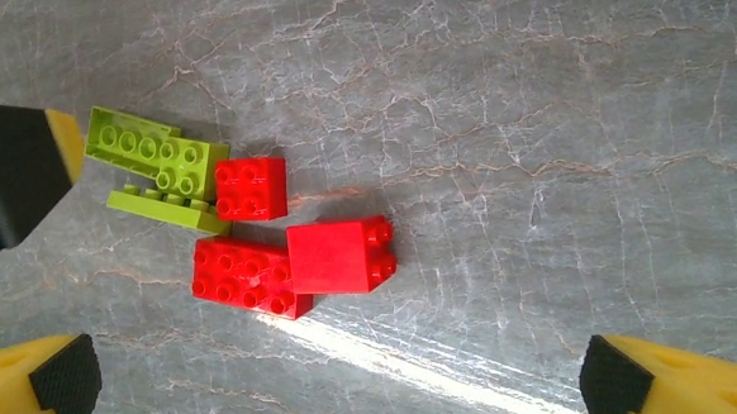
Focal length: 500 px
(1) Taking horizontal pixel position as a number rising toward the right, does the lime green brick at (177, 210) score lower than the red lego at (345, 257)?
Solution: yes
(2) If you tore the picture into two strips with a vertical tear separating the red lego at (345, 257) from the lime green brick at (177, 210), which strip would the lime green brick at (177, 210) be on, the right or left strip?
Solution: left
(3) The lime square brick at (186, 160) would end up on which side, right or left, if the picture were turned through 180°?
Solution: right
